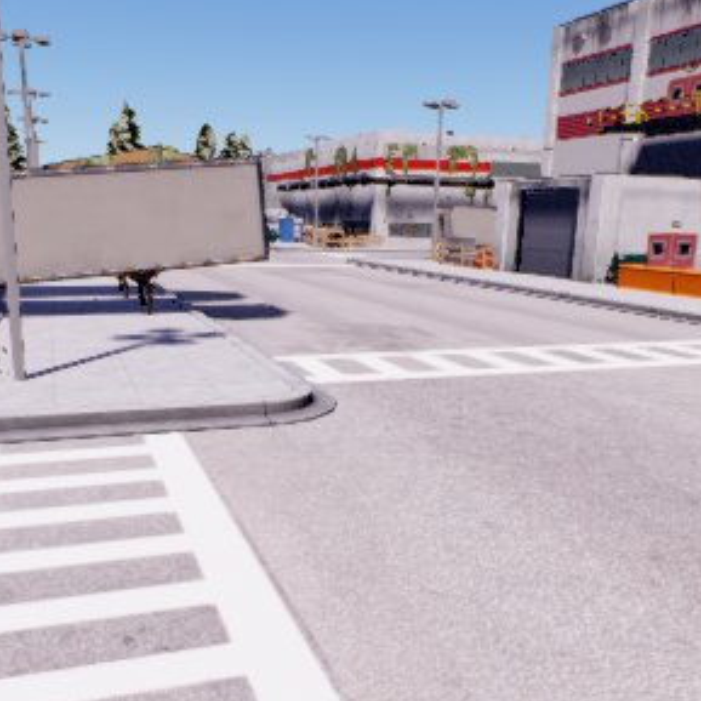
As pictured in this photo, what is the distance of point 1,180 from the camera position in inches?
485

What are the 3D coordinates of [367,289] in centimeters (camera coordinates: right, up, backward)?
(69, 249, -3423)

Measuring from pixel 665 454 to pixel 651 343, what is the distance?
35.7ft

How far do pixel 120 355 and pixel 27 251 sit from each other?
6701mm

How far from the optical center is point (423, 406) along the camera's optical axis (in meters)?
13.0

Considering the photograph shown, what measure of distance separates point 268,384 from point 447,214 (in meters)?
47.7

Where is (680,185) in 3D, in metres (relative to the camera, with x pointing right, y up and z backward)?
(15.43, 7.54, -37.95)

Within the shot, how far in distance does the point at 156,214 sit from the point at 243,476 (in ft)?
45.2

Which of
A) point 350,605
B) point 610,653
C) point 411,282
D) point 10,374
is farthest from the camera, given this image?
point 411,282

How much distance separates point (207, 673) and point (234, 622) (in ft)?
2.29

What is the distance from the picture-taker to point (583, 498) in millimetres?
8807

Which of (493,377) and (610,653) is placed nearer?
(610,653)

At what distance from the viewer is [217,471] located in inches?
366

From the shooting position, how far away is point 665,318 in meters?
26.1

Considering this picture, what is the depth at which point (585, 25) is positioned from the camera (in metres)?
50.2

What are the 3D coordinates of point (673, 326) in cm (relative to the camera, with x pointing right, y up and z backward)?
(988, 63, -2445)

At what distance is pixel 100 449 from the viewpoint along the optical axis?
32.9 feet

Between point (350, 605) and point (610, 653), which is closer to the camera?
point (610, 653)

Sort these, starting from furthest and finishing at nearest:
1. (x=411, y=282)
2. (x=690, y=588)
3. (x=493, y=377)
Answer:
(x=411, y=282) > (x=493, y=377) > (x=690, y=588)

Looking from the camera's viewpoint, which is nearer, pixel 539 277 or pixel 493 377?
pixel 493 377

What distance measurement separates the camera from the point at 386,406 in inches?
509

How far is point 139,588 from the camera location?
20.6ft

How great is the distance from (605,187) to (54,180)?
82.2ft
